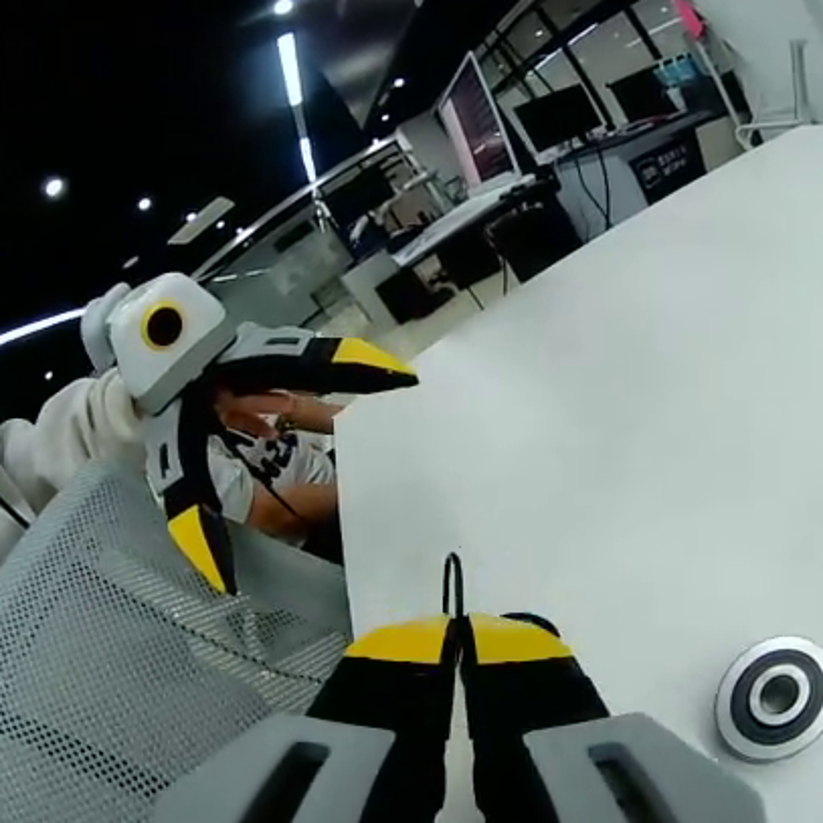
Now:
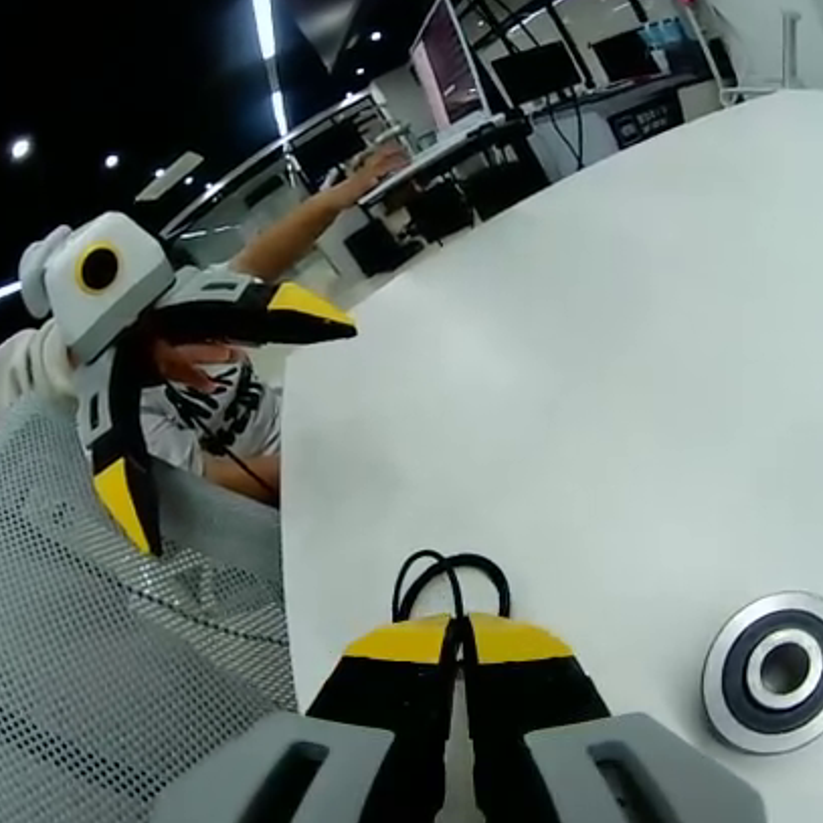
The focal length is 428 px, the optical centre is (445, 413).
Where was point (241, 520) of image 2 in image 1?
[302, 573]
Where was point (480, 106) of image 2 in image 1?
[509, 165]
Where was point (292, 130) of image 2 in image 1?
[320, 176]
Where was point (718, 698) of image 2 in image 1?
[727, 717]
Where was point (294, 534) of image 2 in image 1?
[355, 587]
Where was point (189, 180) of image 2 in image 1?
[220, 225]
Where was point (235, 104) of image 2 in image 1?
[264, 149]
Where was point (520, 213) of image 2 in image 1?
[553, 274]
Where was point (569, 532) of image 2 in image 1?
[606, 587]
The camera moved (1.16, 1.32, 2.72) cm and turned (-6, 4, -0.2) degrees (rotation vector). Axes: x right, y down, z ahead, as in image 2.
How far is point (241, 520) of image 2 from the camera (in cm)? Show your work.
Match in image 1: (302, 573)
Lens distortion: too large to triangulate
Depth by eye ~ 24.2 cm
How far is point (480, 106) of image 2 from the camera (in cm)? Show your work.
Match in image 1: (509, 165)
Lens distortion: too large to triangulate
Depth by eye ~ 53.8 cm
